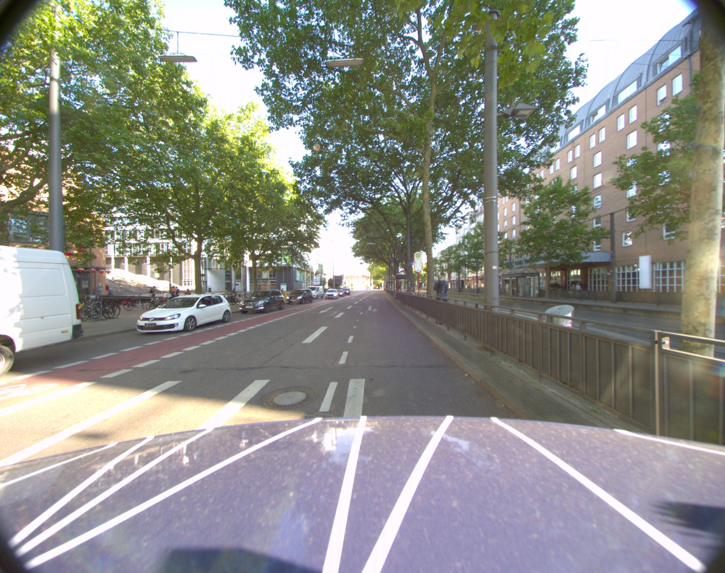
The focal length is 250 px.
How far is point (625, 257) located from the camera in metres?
29.6

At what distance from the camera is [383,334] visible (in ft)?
29.4

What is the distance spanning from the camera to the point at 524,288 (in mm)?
28677

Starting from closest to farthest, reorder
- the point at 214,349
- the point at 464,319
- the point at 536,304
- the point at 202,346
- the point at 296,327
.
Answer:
the point at 464,319 → the point at 214,349 → the point at 202,346 → the point at 296,327 → the point at 536,304

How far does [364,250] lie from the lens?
47822mm

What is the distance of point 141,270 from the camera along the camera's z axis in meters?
62.1

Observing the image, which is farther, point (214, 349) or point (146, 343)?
point (146, 343)

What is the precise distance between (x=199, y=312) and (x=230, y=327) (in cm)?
146

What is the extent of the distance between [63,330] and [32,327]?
574 mm

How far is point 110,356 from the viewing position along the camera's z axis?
694cm

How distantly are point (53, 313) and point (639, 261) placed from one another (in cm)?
4343

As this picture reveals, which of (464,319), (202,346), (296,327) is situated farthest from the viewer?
(296,327)

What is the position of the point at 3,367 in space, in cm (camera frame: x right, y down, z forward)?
(-700, 151, 494)

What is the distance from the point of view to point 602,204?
106 ft

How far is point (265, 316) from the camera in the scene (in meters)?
16.4

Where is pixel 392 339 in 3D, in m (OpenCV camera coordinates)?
(0.92, 1.58, 8.09)

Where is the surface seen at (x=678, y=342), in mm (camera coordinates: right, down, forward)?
(9264, 1550, 7498)

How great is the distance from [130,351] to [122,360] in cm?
120

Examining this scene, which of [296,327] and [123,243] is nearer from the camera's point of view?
[296,327]

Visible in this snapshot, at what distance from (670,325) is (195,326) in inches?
763

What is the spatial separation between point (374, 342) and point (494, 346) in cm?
349

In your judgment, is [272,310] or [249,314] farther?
[272,310]

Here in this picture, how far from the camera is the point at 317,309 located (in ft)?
67.5
